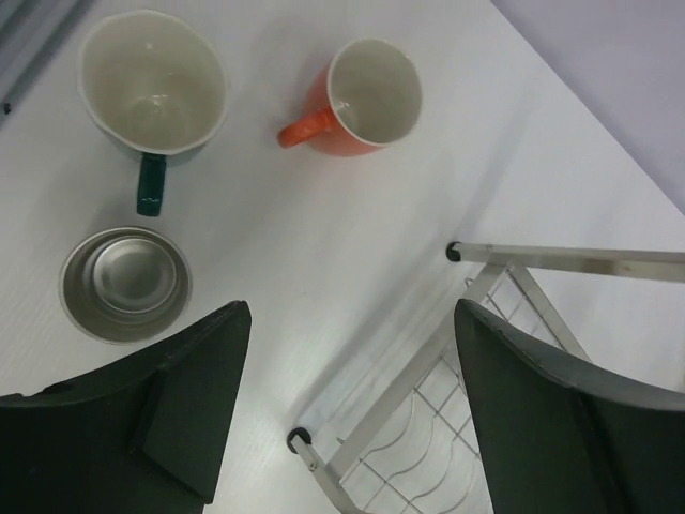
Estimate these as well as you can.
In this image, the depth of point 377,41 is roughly 31.4 centimetres.
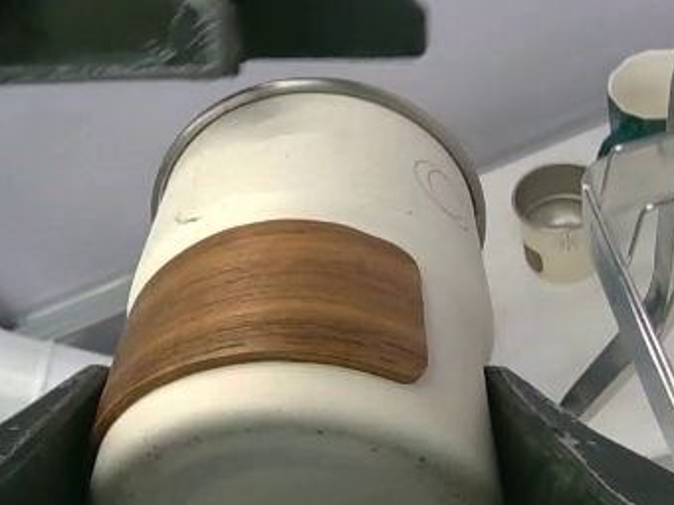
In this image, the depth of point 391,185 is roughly 14.0 centimetres.
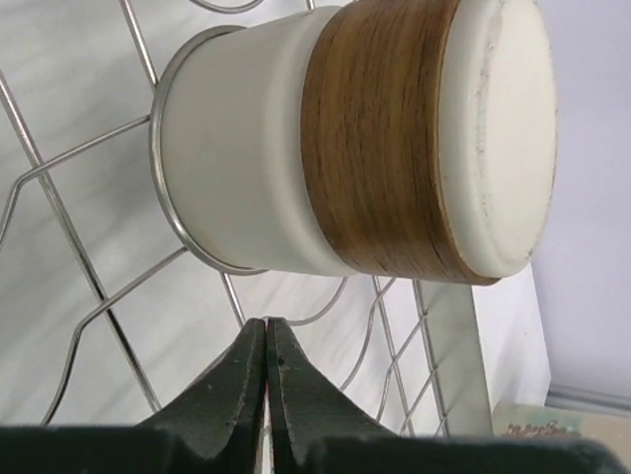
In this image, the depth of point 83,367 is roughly 17.5 centimetres.
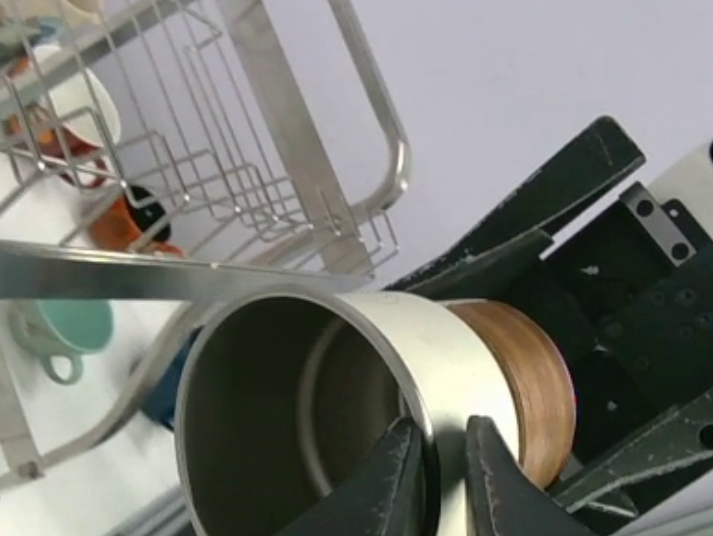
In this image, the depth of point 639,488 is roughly 22.0 centimetres.
